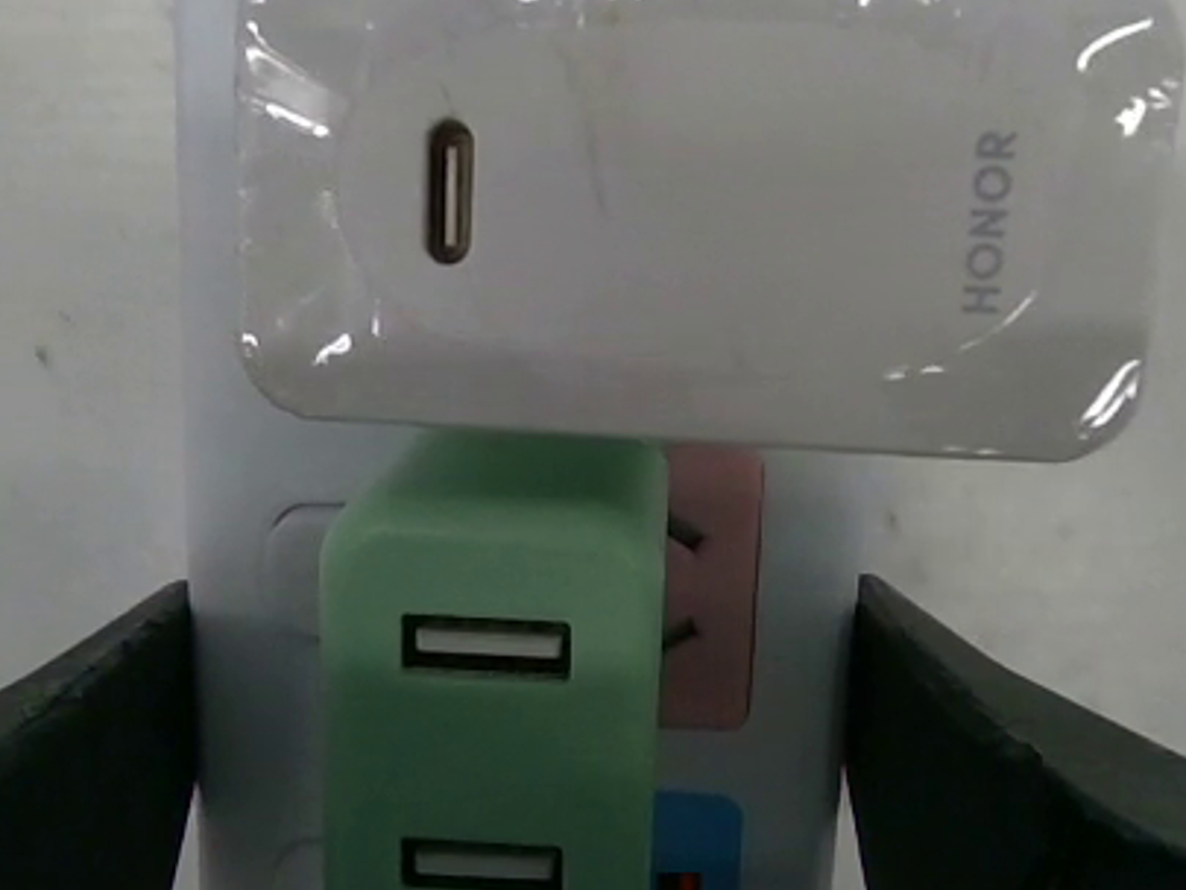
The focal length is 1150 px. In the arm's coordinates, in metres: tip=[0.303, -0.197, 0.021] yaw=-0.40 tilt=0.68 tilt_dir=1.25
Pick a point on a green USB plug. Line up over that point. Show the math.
Green USB plug: pixel (493, 581)
Spot straight below the gripper: (530, 601)
Offset right in the image ≈ 0.002 m
Offset up in the image ≈ 0.020 m
Image right, in the arm's axes = (cos(yaw), sin(yaw)) = (cos(-0.40), sin(-0.40)) = (0.921, -0.389)
Image up, in the arm's axes = (-sin(yaw), cos(yaw)) = (0.389, 0.921)
Move = offset right * image right + offset up * image up = 0.002 * (0.921, -0.389) + 0.020 * (0.389, 0.921) = (0.010, 0.018) m
New position = tip + move = (0.303, -0.197) + (0.010, 0.018) = (0.313, -0.179) m
Distance to move = sqrt(0.010^2 + 0.018^2) = 0.021 m
Already lined up (within 0.02 m)? 0.021 >= 0.02, so no
